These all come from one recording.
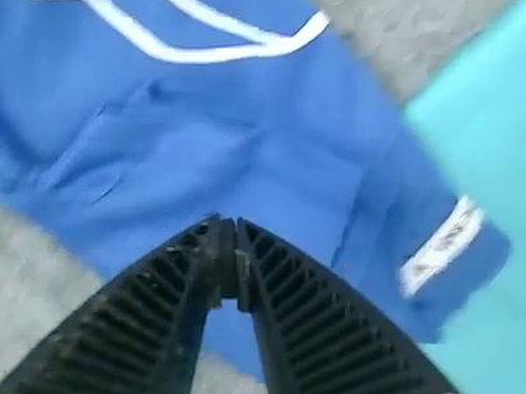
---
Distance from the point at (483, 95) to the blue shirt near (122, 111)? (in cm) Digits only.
13.7
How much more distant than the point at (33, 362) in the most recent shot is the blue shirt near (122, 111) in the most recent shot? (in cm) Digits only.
11.6
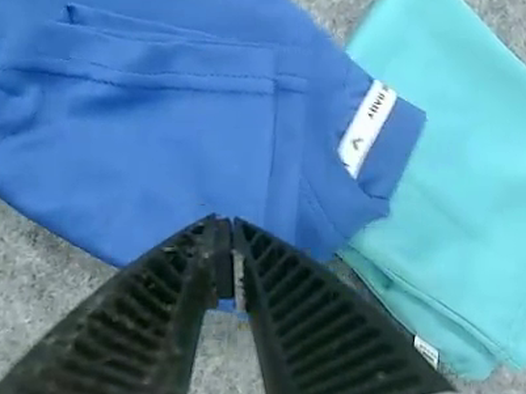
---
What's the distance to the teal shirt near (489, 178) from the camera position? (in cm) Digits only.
29.7
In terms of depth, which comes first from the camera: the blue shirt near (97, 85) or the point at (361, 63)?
blue shirt near (97, 85)
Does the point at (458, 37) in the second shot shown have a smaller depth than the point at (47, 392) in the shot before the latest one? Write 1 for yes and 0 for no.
0
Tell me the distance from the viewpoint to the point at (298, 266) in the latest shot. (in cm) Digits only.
11.8
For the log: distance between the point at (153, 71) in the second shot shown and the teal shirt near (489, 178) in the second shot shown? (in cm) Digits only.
17.8
